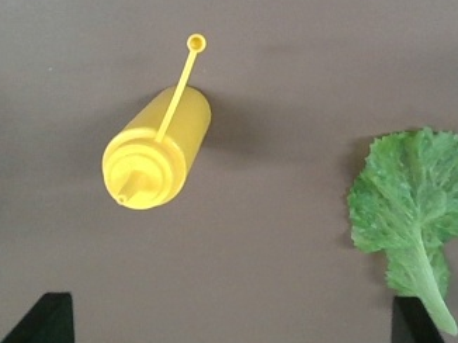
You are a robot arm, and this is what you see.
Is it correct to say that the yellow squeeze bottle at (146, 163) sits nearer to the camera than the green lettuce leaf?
yes

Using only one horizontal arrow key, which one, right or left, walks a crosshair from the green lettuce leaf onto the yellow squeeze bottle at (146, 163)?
left

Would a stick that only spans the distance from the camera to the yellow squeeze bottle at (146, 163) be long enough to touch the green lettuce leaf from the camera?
no

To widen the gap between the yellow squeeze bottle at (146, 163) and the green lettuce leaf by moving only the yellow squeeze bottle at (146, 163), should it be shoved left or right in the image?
left

